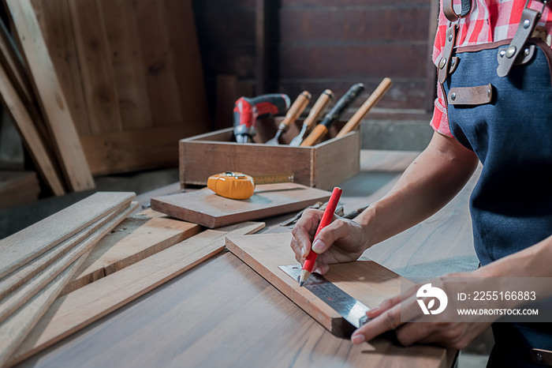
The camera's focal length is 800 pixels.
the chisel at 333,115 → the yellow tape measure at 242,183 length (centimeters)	51
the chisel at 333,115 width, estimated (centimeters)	3
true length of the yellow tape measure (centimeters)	16
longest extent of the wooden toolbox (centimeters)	40
